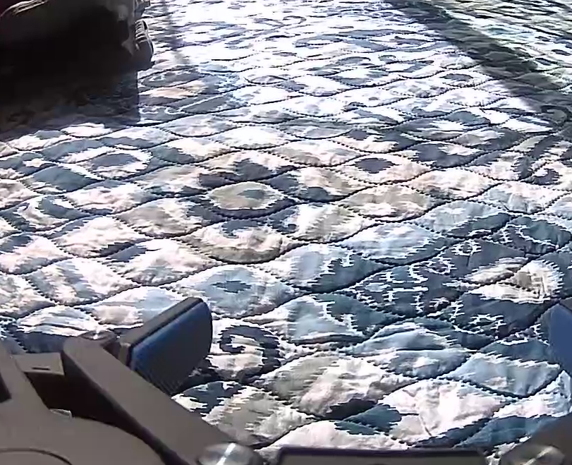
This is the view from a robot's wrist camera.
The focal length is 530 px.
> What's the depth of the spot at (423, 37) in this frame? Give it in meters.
0.694 m
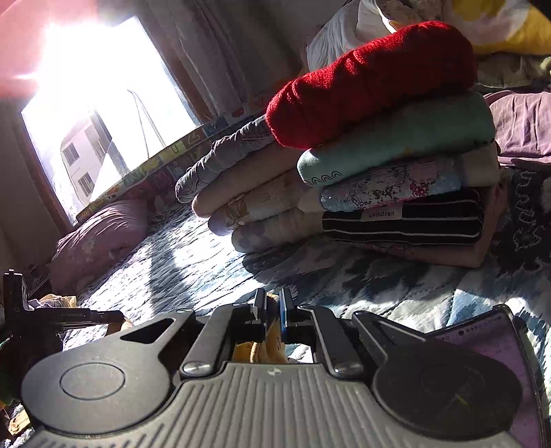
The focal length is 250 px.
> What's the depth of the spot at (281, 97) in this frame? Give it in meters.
0.203 m
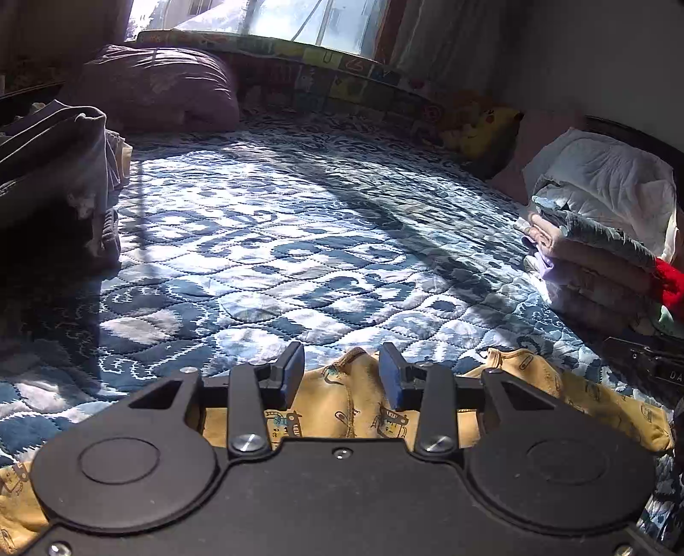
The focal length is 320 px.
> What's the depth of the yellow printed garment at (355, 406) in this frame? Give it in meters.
0.232 m
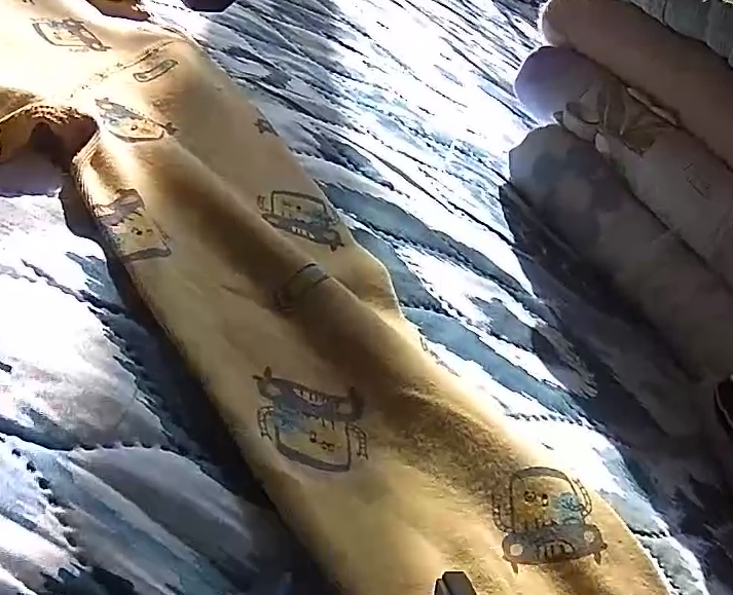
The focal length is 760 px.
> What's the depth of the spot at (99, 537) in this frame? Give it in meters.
0.141 m
